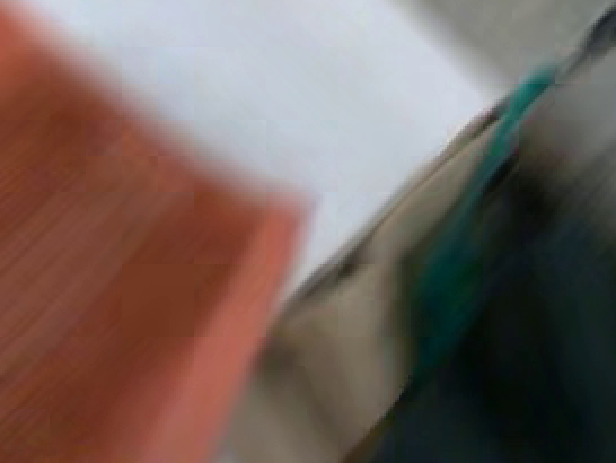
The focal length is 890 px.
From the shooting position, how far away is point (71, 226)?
0.834 feet

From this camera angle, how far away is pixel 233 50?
1.259 ft

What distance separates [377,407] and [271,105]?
0.17 metres

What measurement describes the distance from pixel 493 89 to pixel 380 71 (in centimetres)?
14.4

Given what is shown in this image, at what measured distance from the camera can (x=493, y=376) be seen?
0.22 meters

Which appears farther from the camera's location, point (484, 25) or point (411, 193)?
point (484, 25)

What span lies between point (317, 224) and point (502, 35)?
0.31 meters

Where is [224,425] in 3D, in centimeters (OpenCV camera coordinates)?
(-2.3, 5.2, 24.3)

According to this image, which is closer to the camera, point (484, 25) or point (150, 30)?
point (150, 30)

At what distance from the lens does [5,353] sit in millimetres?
214

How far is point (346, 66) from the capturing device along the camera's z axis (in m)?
0.46

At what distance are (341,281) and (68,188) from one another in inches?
3.38

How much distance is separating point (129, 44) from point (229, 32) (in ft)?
0.23

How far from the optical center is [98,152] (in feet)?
0.92

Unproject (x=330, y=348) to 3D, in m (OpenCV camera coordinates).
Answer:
(0.005, 0.031, 0.244)

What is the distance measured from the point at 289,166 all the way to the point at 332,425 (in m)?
0.14

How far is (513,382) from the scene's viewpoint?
213mm

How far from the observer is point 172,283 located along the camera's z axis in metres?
0.26

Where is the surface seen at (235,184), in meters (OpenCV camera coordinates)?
(-0.027, -0.017, 0.324)

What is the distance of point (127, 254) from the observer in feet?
0.86
